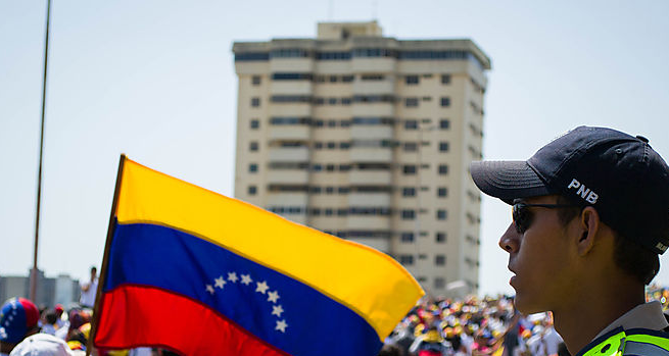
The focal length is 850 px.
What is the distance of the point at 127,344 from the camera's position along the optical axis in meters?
4.94

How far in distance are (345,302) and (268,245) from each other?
0.60 m

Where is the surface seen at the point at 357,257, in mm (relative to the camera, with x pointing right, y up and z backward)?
(144, -490, -5243)

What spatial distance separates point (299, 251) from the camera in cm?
527

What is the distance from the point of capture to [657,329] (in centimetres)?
178

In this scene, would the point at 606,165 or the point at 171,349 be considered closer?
the point at 606,165

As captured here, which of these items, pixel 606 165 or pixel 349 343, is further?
pixel 349 343

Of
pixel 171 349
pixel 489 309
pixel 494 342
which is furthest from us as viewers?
pixel 489 309

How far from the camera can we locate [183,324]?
16.6 ft

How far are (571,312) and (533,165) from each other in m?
0.34

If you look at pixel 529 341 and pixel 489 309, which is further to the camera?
pixel 489 309

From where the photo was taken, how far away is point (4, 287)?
54.7ft

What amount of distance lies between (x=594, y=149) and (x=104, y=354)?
5.24 m

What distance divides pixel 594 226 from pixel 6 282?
16.5 meters

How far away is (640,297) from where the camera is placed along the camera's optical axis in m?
1.88

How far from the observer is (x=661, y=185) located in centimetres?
181

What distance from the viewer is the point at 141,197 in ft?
17.1

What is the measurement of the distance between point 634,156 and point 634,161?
1 centimetres

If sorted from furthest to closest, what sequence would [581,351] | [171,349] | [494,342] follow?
[494,342]
[171,349]
[581,351]

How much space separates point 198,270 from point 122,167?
2.62 ft

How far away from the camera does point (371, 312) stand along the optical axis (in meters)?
5.21

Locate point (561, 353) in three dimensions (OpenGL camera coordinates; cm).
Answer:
(168, -130, -632)

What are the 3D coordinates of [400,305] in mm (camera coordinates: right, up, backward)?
(409, -787, -5256)
